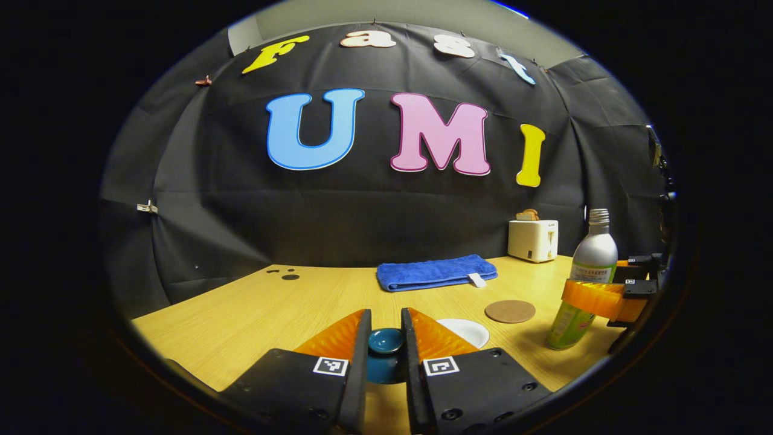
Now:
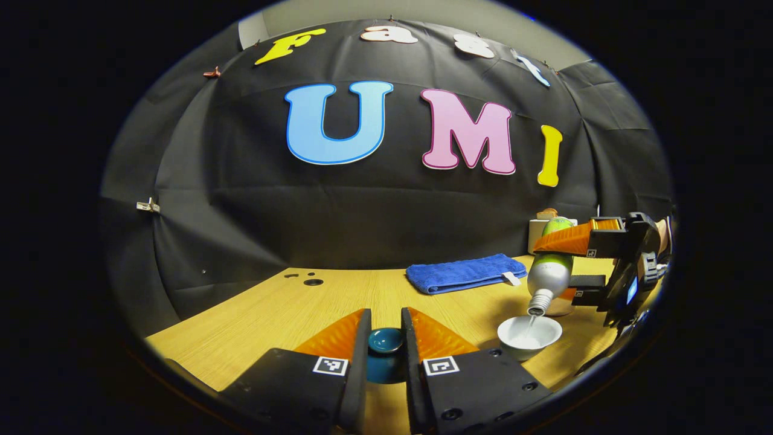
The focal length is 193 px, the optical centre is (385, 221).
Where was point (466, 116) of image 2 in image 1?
[437, 118]
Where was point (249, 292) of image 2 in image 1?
[233, 284]
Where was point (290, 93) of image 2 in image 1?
[270, 103]
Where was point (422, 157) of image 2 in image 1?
[390, 160]
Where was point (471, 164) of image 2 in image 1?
[441, 166]
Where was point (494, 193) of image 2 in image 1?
[467, 194]
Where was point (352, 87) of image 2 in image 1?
[326, 95]
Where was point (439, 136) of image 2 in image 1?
[408, 139]
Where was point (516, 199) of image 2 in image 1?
[492, 199]
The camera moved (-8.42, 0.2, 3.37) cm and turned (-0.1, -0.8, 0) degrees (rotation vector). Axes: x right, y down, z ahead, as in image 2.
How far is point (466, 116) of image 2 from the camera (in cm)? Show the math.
Match in image 1: (437, 118)
Lens distortion: too large to triangulate
Depth by eye ≈ 51.1 cm
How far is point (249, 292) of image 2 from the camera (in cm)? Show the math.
Match in image 1: (233, 284)
Lens distortion: too large to triangulate
Depth by eye ≈ 35.8 cm
